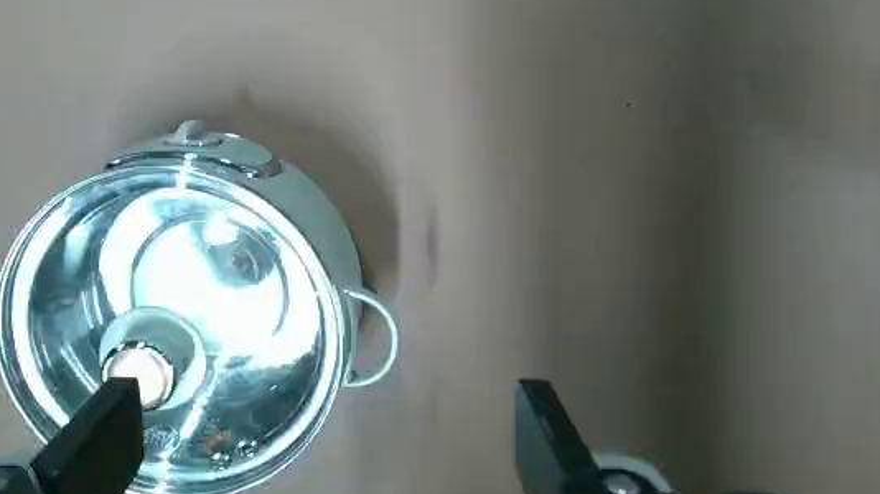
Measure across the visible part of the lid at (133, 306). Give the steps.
Real span: about 24.6 cm
Edge pixels: (20, 237), (321, 421)
Span in pixels = sqrt((321 - 20)^2 + (421 - 237)^2) = 353 px
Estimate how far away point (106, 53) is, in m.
0.550
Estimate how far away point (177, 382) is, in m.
0.396
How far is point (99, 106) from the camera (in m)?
0.558
